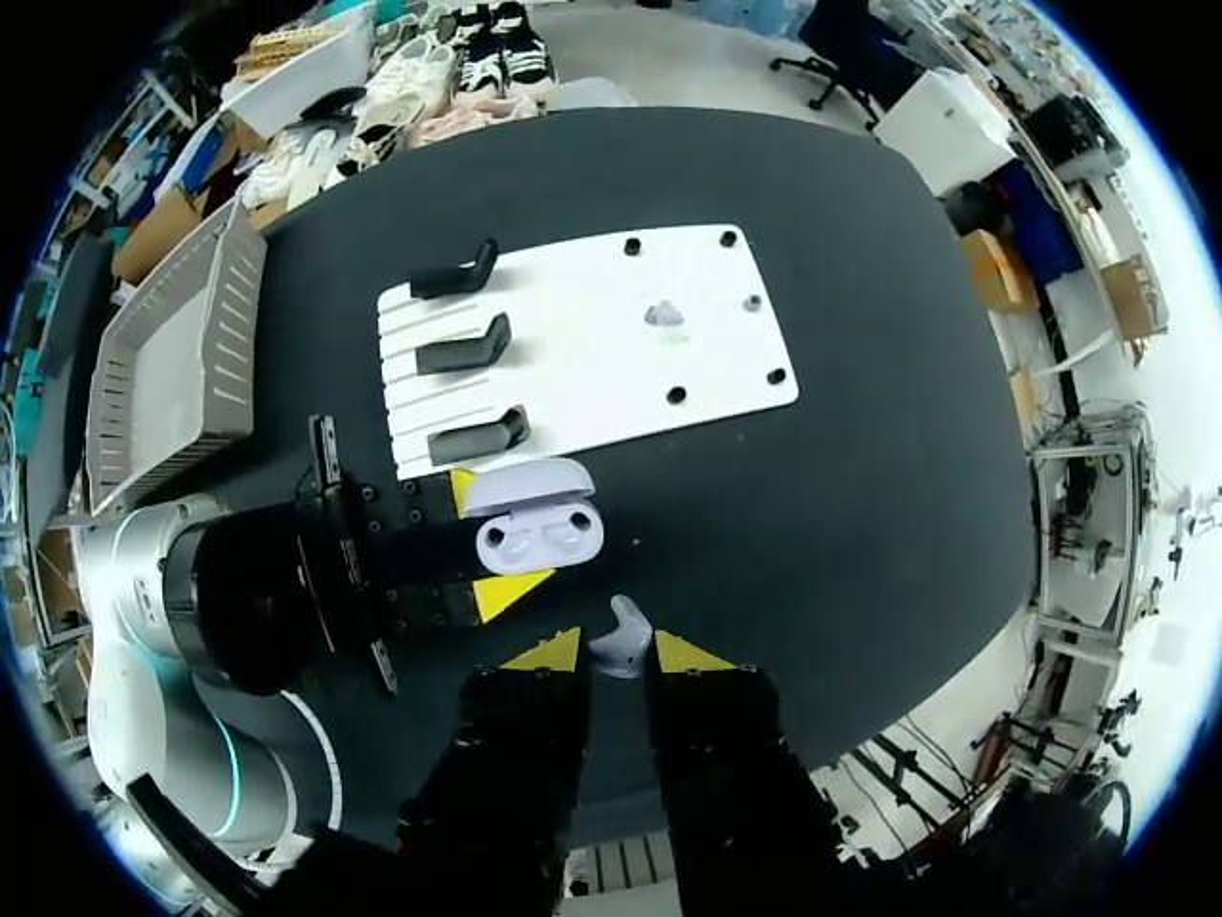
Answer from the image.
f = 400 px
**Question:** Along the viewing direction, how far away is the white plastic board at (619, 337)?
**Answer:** Around 26.9 centimeters

